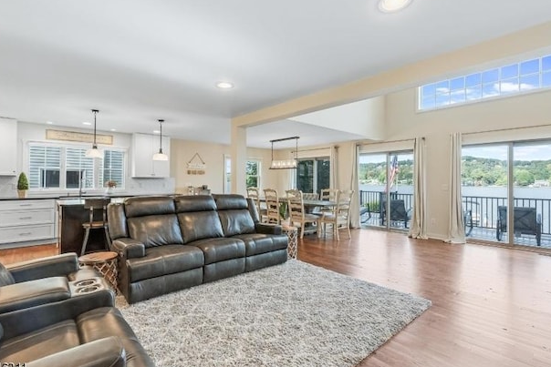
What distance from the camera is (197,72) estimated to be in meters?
3.07

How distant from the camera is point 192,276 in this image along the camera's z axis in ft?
10.4

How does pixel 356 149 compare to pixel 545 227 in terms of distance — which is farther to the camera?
pixel 356 149

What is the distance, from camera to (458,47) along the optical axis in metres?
2.53

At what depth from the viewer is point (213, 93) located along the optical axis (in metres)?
3.78

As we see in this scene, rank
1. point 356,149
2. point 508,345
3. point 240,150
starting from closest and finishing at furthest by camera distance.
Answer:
1. point 508,345
2. point 240,150
3. point 356,149

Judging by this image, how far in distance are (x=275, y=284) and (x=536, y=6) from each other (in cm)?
327

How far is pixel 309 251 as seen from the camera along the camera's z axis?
4980mm

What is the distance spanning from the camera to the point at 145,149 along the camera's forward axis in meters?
6.79

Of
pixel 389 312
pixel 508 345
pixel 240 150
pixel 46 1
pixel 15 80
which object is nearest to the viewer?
pixel 46 1

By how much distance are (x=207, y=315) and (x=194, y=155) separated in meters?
6.08

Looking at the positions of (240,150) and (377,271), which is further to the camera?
(240,150)

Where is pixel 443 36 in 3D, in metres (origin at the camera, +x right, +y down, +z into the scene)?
(1.38, -1.20, 2.34)

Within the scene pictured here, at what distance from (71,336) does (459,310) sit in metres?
3.13

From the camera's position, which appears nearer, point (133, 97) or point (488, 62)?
point (488, 62)

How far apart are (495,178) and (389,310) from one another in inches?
180

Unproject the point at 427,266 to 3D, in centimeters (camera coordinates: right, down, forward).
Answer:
(221, 120, 419)

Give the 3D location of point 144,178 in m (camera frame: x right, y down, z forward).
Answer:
(-3.24, -0.14, 7.00)

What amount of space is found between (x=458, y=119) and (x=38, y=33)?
6.83m

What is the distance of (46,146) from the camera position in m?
5.84

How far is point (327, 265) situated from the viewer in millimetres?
4174

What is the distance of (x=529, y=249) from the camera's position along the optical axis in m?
5.19

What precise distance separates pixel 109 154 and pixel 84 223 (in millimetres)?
3048
